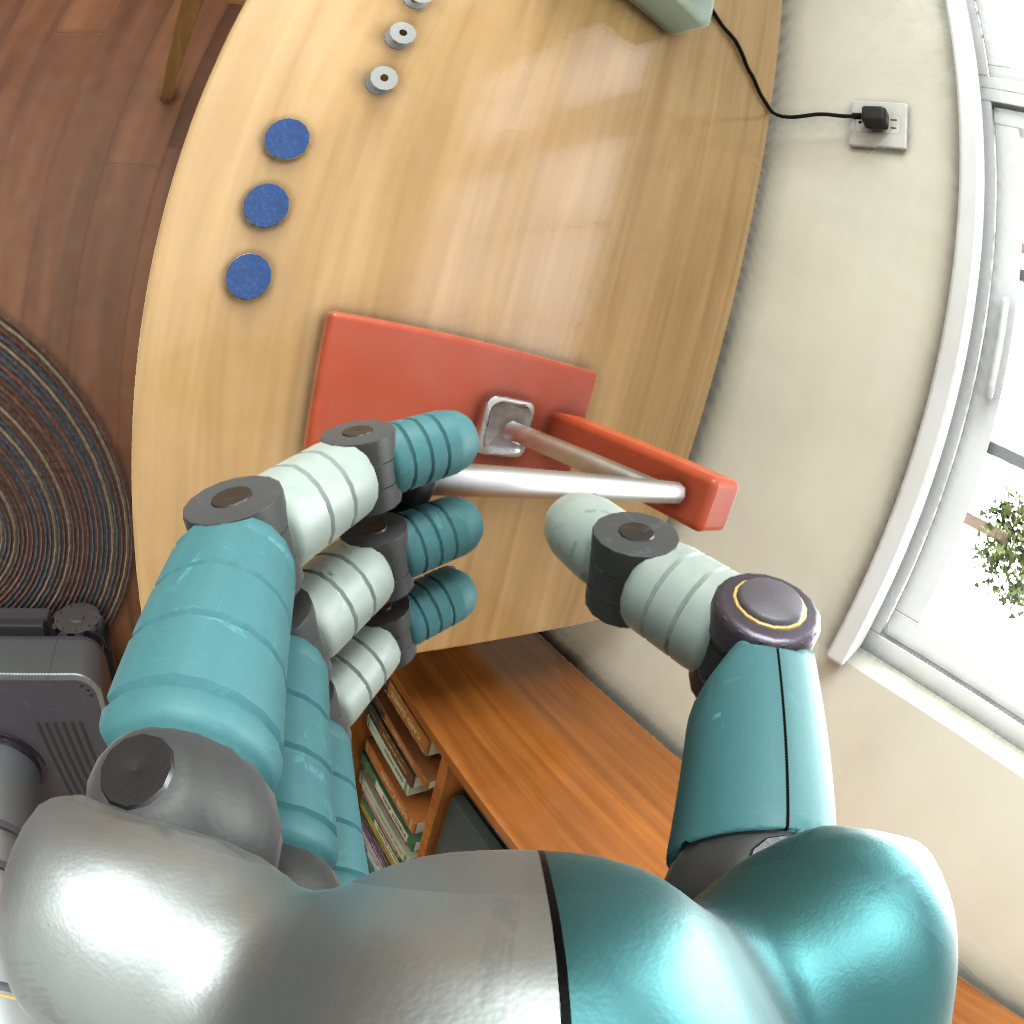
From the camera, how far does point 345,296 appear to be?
12.21 inches

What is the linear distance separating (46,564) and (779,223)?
154.0 cm

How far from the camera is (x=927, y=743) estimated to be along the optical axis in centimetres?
36.4

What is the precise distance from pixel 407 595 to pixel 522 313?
29.2 cm

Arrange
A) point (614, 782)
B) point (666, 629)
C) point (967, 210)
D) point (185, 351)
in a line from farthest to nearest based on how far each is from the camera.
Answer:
point (614, 782) → point (967, 210) → point (185, 351) → point (666, 629)

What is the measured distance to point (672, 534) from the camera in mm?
164

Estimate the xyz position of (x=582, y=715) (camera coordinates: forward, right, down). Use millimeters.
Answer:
(675, 105, 302)

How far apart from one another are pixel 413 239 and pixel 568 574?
0.401m

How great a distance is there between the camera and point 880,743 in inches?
16.22

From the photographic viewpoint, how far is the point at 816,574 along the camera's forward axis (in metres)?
0.503

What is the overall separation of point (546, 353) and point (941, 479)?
50.3 centimetres

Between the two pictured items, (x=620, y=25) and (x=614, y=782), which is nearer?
(x=620, y=25)

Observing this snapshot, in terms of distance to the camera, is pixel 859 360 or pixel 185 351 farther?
pixel 859 360

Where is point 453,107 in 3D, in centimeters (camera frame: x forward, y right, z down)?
(28.2, -4.5, -31.1)

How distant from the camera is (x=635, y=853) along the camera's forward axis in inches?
17.57

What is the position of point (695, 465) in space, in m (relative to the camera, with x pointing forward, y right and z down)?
(0.337, 0.134, -0.034)

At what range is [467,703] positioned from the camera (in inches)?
25.39

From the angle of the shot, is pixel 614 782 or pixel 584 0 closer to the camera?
pixel 584 0

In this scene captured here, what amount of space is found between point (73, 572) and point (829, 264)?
4.995ft

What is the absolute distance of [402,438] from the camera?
0.520 feet

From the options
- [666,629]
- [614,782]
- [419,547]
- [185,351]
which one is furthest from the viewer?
[614,782]

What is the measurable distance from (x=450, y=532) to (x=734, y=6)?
778 mm

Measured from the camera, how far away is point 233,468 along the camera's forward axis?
0.312 metres
